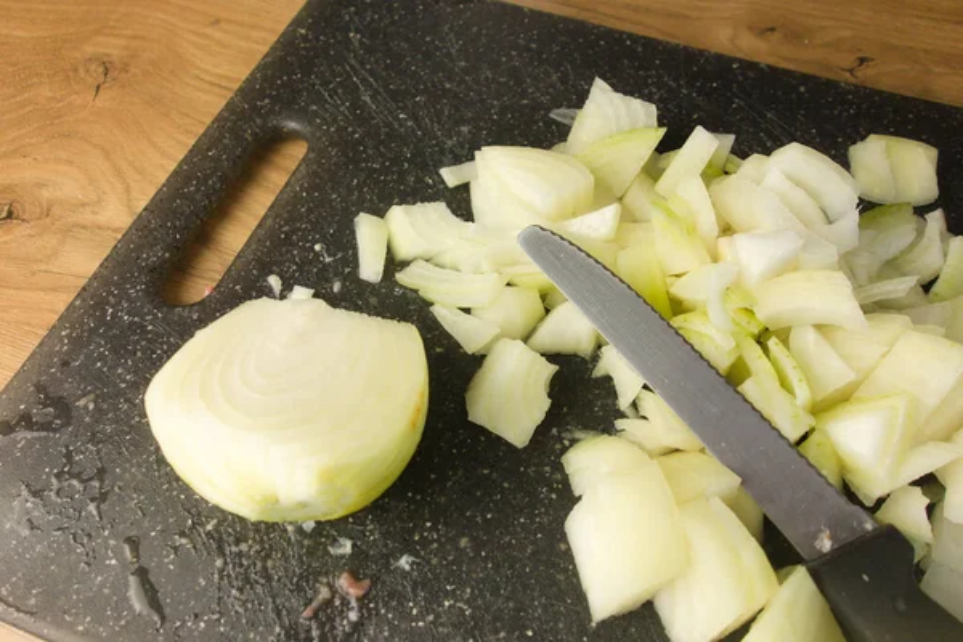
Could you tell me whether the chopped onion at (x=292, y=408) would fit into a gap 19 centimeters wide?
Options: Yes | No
Yes

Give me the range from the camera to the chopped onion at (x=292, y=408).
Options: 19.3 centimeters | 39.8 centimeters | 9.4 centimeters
39.8 centimeters

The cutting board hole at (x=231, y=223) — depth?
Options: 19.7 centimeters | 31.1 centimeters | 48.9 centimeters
48.9 centimeters

